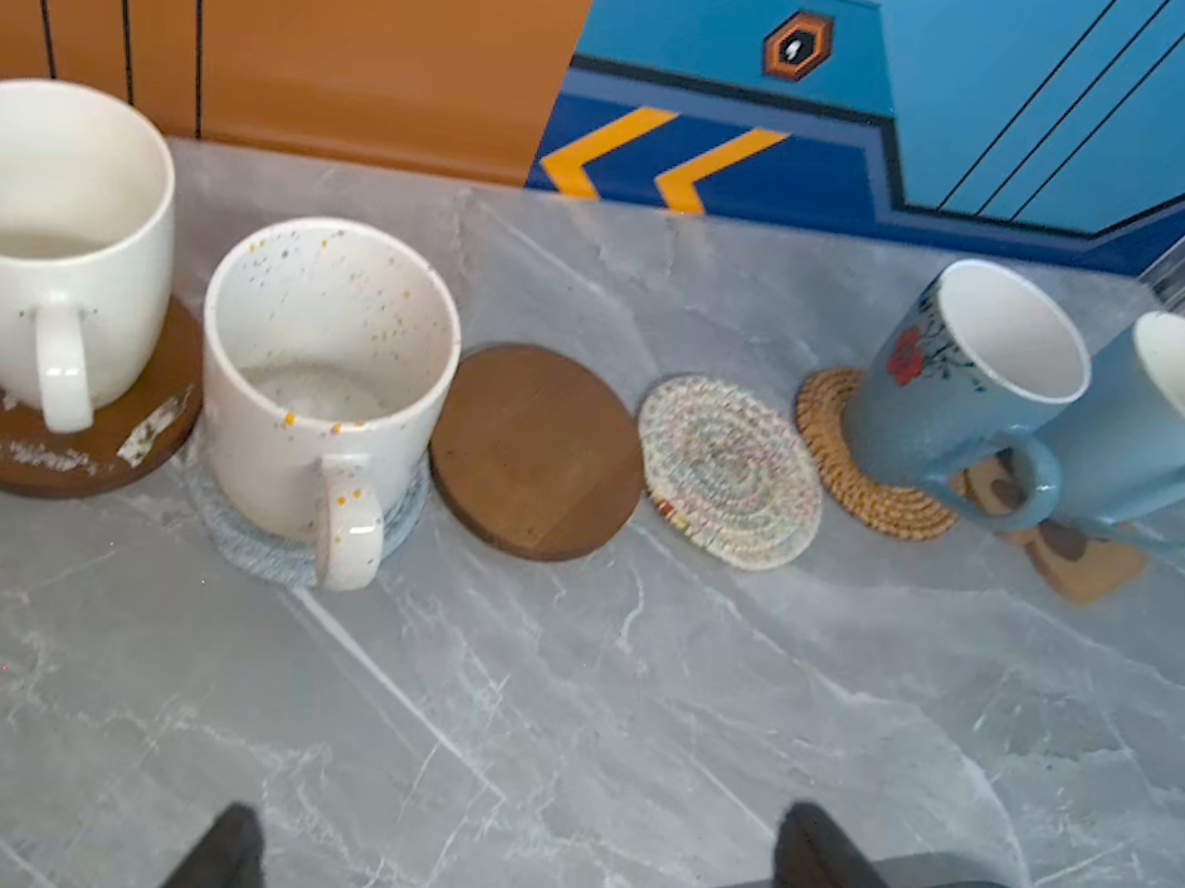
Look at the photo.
- breadth of the cream woven coaster at (727, 471): 4 in
- the speckled cup at (325, 379) camera distance: 15 in
- the cream woven coaster at (727, 471) depth: 17 in
